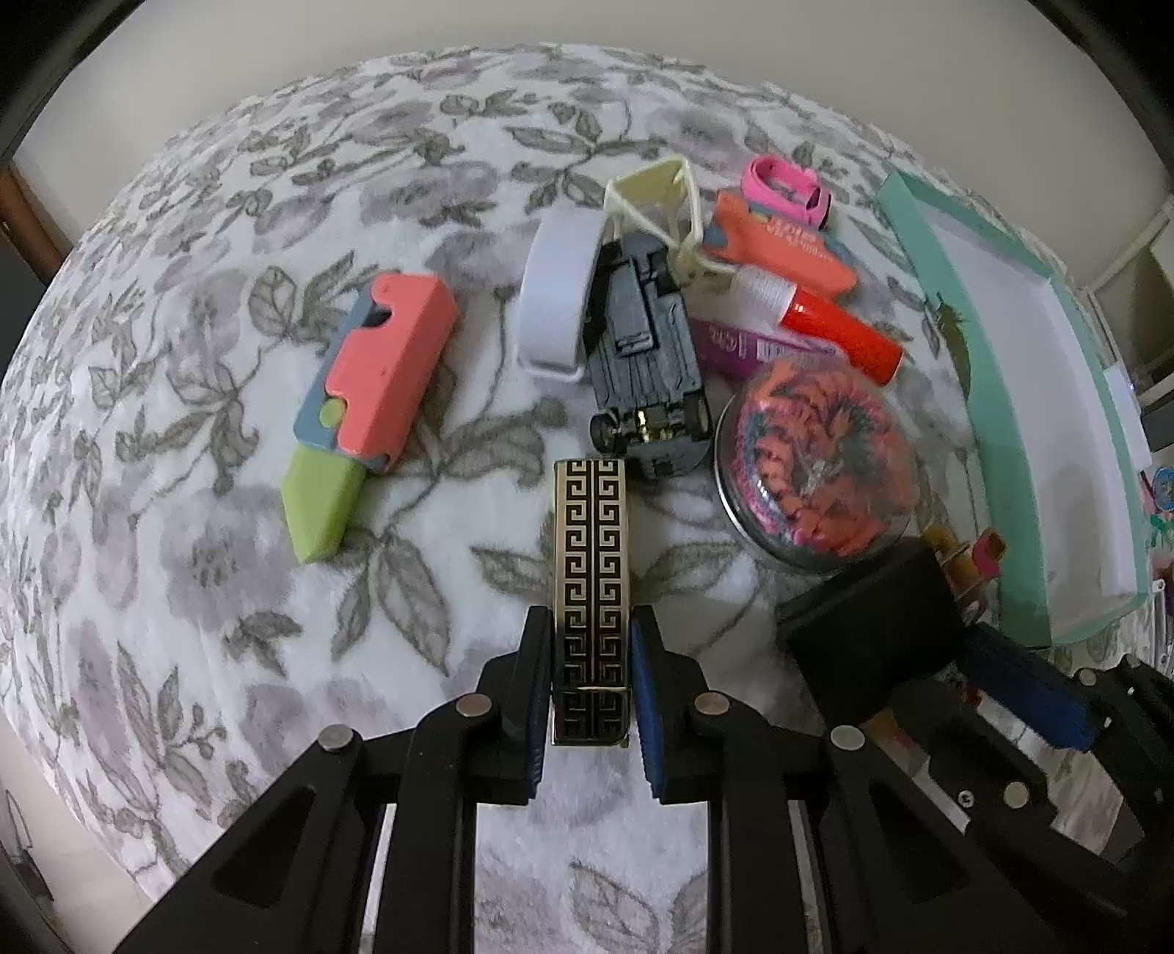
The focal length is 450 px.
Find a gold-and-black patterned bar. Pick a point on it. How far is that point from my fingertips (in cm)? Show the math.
Where the fingertips would meet: pixel (584, 622), depth ≈ 13.1 cm
Gold-and-black patterned bar: pixel (588, 488), depth ≈ 12.8 cm
Forward = object depth − fingertip depth = 12.8 − 13.1 = -0.3 cm
Right of the fingertips ≈ 0.1 cm
Down from the fingertips ≈ -3.9 cm
Total distance = √(forward² + right² + down²) = √((-0.3)² + 0.1² + (-3.9)²) = 3.9 cm
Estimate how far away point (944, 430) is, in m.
0.16
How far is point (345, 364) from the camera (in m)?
0.13
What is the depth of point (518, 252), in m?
0.17
